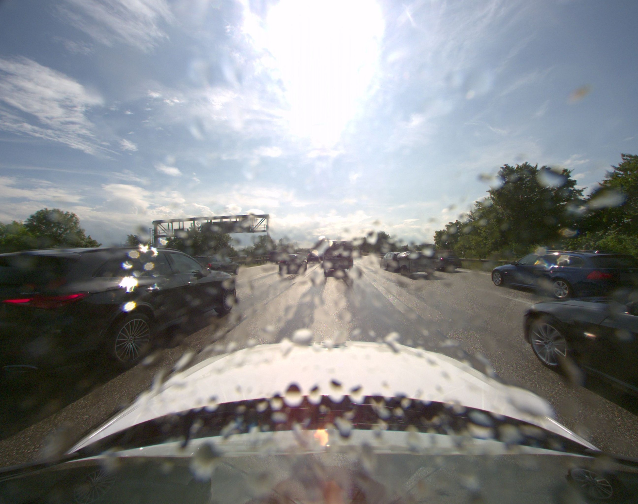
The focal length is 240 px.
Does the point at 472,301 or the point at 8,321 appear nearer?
the point at 8,321

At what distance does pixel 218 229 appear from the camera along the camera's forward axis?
136 ft

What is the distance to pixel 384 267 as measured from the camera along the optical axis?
19.8 metres

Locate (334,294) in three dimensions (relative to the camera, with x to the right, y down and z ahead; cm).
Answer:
(38, 152, 841)

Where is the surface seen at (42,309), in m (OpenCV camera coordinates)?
(-2.78, 0.58, 2.36)

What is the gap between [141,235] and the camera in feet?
173

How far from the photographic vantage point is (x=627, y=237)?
42.4ft

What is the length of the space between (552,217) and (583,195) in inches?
156

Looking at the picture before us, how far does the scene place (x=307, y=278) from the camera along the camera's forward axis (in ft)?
45.2

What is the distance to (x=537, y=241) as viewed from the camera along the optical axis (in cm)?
1993

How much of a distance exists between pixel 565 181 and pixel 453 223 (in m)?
21.1

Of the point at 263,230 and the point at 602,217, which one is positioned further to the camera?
the point at 263,230

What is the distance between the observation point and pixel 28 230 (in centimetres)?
3528

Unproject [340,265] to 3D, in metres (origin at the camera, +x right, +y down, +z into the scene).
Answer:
(1.18, 1.05, 16.64)

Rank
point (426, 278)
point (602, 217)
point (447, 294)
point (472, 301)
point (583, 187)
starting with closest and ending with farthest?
1. point (472, 301)
2. point (447, 294)
3. point (426, 278)
4. point (602, 217)
5. point (583, 187)

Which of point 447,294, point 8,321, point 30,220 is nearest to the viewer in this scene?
point 8,321

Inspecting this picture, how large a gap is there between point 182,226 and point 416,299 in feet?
146

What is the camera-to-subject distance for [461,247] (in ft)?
96.7

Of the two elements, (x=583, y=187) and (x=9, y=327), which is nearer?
(x=9, y=327)

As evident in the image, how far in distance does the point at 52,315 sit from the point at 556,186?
2675 centimetres

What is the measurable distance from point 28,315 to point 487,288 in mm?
11152

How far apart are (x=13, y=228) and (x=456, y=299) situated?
186ft

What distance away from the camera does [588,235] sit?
44.2 feet
